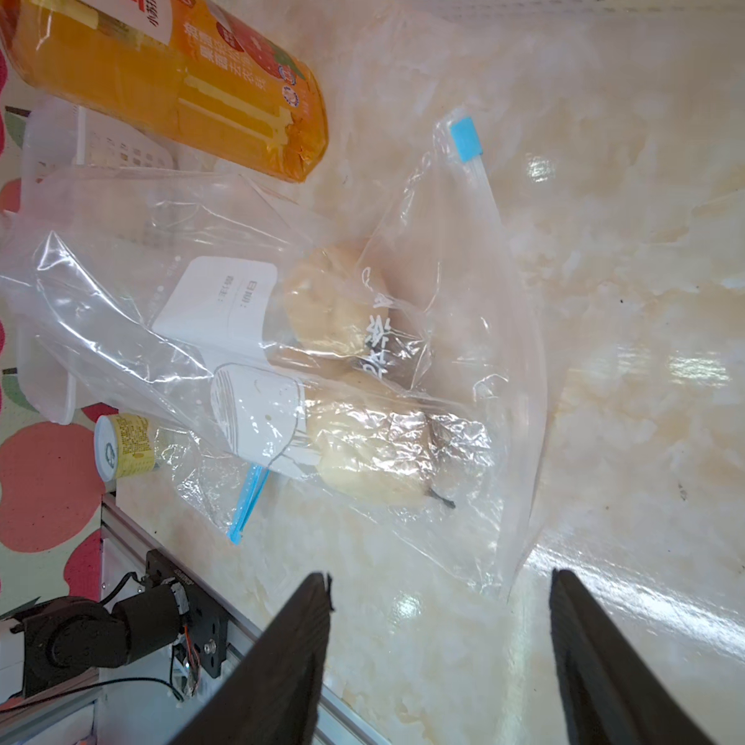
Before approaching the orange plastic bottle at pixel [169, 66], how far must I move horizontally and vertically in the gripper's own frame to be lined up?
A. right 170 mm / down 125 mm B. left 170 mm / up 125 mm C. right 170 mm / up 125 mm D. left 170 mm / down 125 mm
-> B. left 170 mm / up 125 mm
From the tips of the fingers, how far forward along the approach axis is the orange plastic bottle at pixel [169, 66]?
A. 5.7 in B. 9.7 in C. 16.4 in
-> B. 9.7 in
